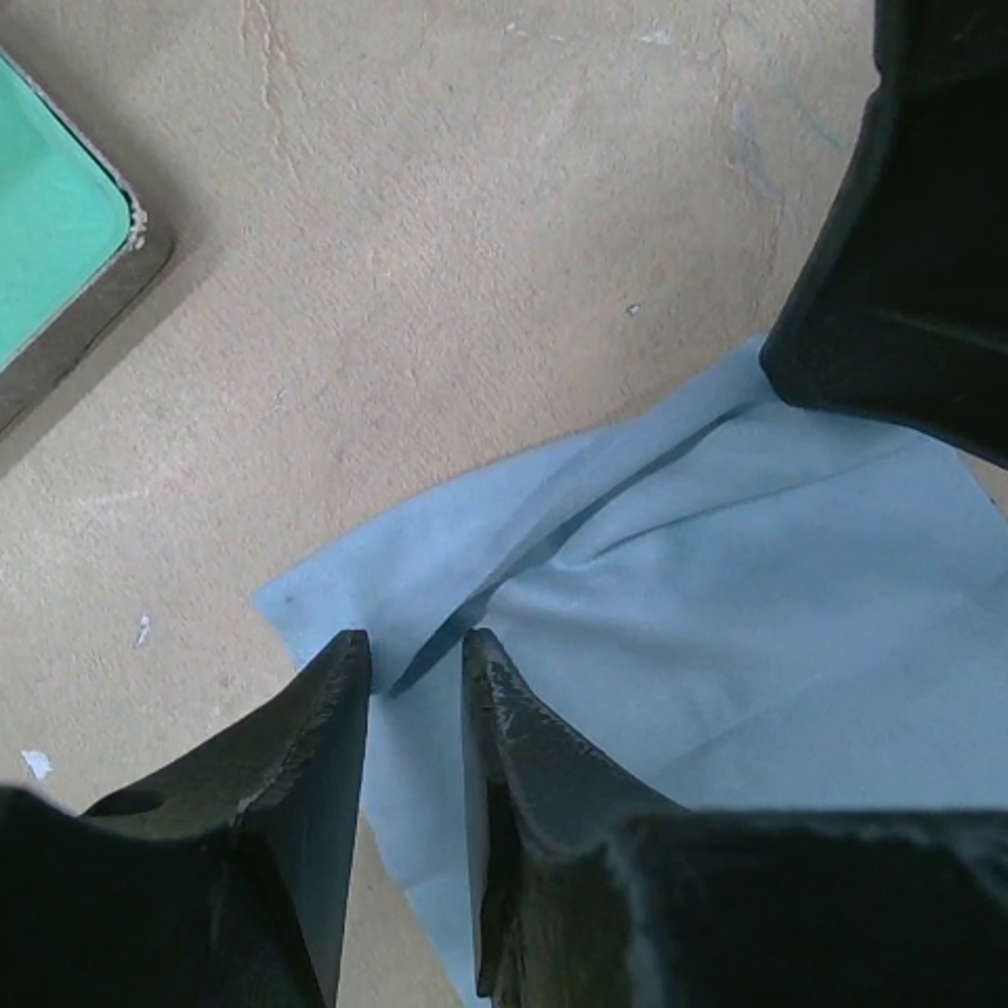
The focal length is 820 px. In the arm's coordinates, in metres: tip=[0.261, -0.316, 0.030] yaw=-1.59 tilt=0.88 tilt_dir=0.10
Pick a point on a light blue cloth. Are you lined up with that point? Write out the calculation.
Light blue cloth: pixel (778, 603)
Going straight down, the gripper lands at: (425, 641)
Error right in the image ≈ 0.067 m
Error up in the image ≈ 0.007 m
Image right, in the arm's axes = (cos(yaw), sin(yaw)) = (cos(-1.59), sin(-1.59)) = (-0.019, -1.000)
Image up, in the arm's axes = (-sin(yaw), cos(yaw)) = (1.000, -0.019)
Move = error right × image right + error up × image up = 0.067 × (-0.019, -1.000) + 0.007 × (1.000, -0.019) = (0.006, -0.067) m
Target = tip + move = (0.261, -0.316) + (0.006, -0.067) = (0.267, -0.383) m
Distance to move = √(0.006² + (-0.067)²) = 0.067 m
Lined up (within 0.02 m)? 0.067 ≥ 0.02, so no
